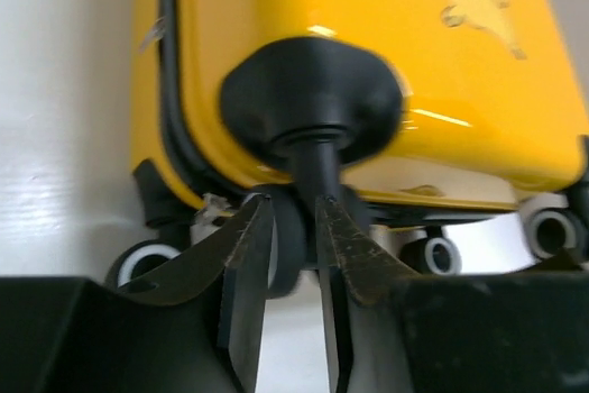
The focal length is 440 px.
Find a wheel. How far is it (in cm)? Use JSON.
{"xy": [554, 229], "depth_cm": 41.2}
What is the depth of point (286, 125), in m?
0.197
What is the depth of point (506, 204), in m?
0.418
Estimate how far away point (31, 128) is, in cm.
32.5
